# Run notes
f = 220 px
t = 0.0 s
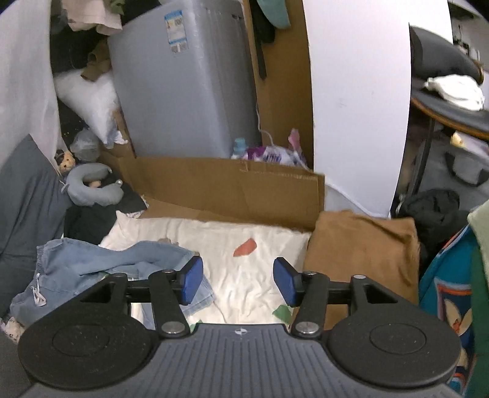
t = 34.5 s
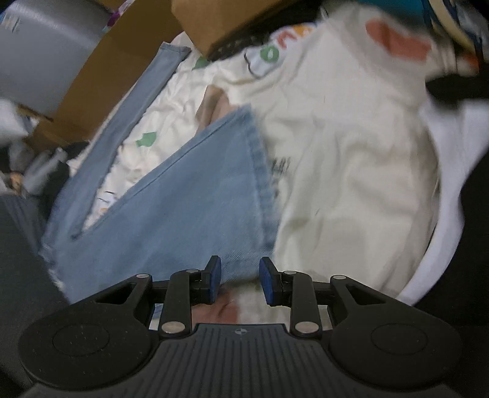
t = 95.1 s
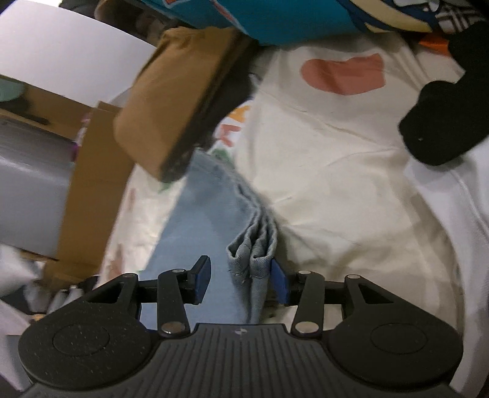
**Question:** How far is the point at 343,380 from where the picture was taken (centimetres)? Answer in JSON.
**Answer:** {"value_cm": 3.5}

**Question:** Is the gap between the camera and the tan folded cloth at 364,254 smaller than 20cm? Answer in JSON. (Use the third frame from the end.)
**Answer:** {"value": false}

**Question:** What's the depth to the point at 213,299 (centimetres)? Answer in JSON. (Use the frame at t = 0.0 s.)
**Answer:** {"value_cm": 52.9}

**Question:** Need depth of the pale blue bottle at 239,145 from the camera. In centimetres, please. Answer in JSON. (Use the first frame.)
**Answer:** {"value_cm": 74.0}

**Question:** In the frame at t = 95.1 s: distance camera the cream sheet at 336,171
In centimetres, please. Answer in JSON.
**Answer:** {"value_cm": 17.1}

